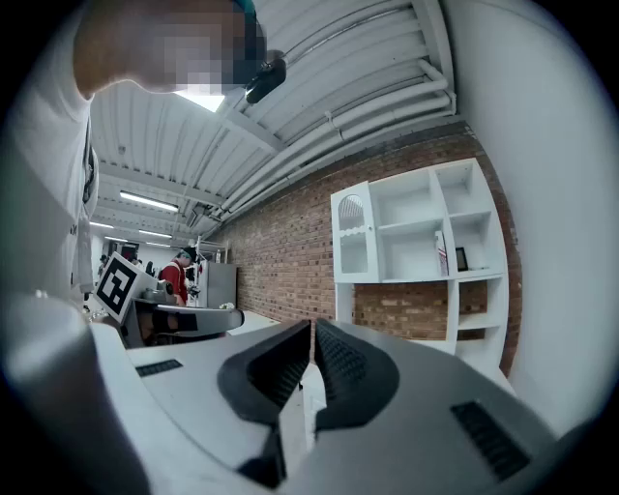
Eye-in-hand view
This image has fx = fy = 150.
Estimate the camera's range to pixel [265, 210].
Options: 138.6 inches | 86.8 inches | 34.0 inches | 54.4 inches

86.8 inches

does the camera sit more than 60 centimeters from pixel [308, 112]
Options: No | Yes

Yes

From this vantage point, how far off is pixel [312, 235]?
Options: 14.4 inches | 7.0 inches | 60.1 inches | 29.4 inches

60.1 inches

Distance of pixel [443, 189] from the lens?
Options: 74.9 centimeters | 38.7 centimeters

74.9 centimeters

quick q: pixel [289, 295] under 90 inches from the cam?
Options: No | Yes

Yes

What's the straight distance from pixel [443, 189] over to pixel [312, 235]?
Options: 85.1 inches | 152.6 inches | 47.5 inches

47.5 inches

